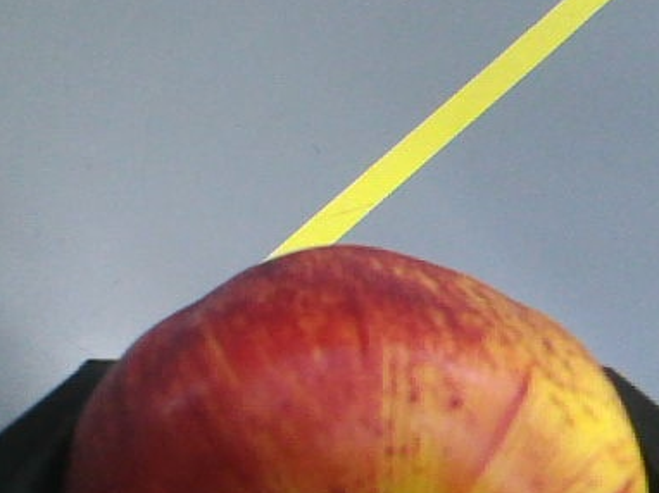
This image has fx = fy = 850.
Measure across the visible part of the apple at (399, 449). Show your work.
Actual span ≈ 6.0 cm
Opposite edges: (71, 449), (639, 449)
Span in pixels = 639 - 71 = 568 px
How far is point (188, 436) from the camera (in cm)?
8.2
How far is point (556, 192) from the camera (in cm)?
126.5
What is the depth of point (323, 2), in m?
1.490
